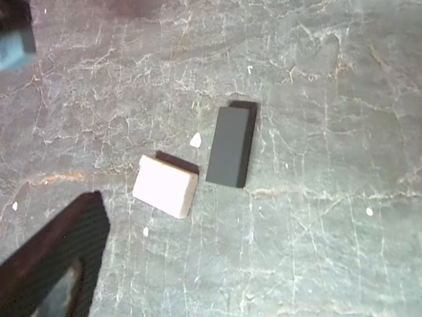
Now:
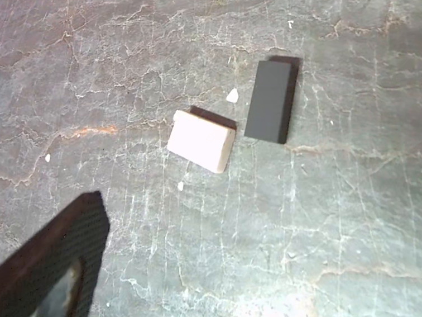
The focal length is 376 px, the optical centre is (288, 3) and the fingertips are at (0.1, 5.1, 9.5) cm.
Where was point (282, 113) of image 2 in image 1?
[241, 157]
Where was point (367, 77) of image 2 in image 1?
[318, 121]
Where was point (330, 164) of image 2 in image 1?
[285, 206]
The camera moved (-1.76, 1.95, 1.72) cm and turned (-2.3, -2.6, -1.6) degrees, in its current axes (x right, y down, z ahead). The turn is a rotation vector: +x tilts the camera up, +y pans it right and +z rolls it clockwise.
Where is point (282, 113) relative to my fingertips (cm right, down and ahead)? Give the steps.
In image 1: (241, 157)
Lens distortion: small
With the camera's turn undone = (241, 157) rotated by (2.3, 2.6, 1.6) degrees = (255, 138)
Parallax in x = 255 - 282 = -27 px
Pixels from centre = 255 - 288 = -33 px
Depth = (focal length × move right - pixels from centre × move ahead) / parallax = (376 × (-1.76) - (-33) × 1.72) / (-27) = (-661.76 - (-56.76)) / (-27) = -605 / (-27) = 22.4 cm
Right of the camera ≈ -0.4 cm
Down from the camera ≈ 6.1 cm
Offset = (right, down, depth) - fingertips = (-0.4, 6.1, 22.4) - (0.1, 5.1, 9.5) = (-0.5, 1.0, 12.9) cm
Would closing now pinch that exact spot? no
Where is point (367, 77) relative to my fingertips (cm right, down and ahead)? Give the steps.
In image 1: (318, 121)
Lens distortion: small
With the camera's turn undone = (318, 121) rotated by (2.3, 2.6, 1.6) degrees = (332, 106)
Parallax in x = 332 - 367 = -35 px
Pixels from centre = 332 - 288 = 44 px
Depth = (focal length × move right - pixels from centre × move ahead) / parallax = (376 × (-1.76) - 44 × 1.72) / (-35) = (-661.76 - 75.68) / (-35) = -737.44 / (-35) = 21.1 cm
Right of the camera ≈ 4.4 cm
Down from the camera ≈ 3.8 cm
Offset = (right, down, depth) - fingertips = (4.4, 3.8, 21.1) - (0.1, 5.1, 9.5) = (4.3, -1.3, 11.6) cm
Would closing now pinch that exact spot? no
